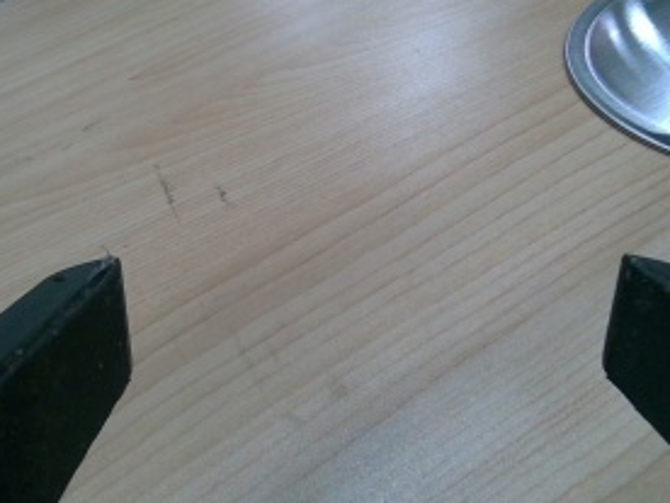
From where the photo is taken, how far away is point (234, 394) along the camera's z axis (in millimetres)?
170

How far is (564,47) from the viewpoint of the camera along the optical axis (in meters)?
0.249

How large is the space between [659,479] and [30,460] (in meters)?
0.146

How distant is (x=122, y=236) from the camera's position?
0.219 m

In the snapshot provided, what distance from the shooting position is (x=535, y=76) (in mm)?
240

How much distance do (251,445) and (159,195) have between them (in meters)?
0.122

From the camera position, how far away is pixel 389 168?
0.219 m

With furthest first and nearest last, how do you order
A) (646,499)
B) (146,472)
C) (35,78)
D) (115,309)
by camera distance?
(35,78) > (146,472) > (646,499) > (115,309)

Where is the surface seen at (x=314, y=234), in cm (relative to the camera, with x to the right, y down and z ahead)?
(-0.8, -0.7, 20.4)

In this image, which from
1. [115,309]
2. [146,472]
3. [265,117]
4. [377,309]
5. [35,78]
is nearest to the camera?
[115,309]

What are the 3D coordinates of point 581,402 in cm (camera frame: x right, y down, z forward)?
(7.0, 4.3, 15.4)

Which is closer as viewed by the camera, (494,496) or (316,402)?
(494,496)

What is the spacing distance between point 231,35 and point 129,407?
0.220 meters

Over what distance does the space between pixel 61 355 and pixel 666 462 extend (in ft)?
0.486

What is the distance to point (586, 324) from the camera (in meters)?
0.167

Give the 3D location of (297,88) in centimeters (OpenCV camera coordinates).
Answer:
(-1.9, -8.1, 26.2)

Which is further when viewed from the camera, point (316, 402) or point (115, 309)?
point (316, 402)

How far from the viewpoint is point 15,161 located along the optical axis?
26.2 centimetres

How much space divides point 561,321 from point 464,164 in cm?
7.6

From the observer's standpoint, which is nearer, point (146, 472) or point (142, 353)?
point (146, 472)

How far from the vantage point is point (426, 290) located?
18.3 centimetres

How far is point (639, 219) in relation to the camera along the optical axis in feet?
0.615

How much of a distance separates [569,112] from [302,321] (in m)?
0.142
